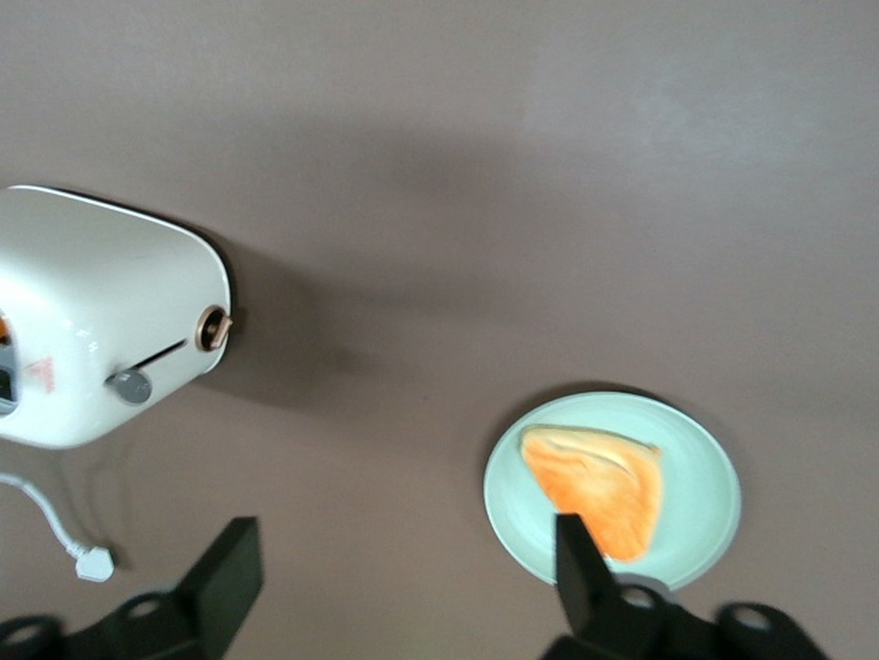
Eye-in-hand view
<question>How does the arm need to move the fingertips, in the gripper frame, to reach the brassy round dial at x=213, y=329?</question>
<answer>left by 17.9 cm, up by 2.0 cm and forward by 27.4 cm</answer>
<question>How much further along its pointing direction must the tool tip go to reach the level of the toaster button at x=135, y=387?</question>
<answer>around 17.8 cm</answer>
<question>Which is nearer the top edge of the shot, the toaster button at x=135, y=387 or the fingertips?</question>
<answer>the toaster button at x=135, y=387</answer>
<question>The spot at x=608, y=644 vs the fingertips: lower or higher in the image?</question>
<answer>lower</answer>
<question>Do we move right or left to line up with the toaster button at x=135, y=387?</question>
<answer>left</answer>
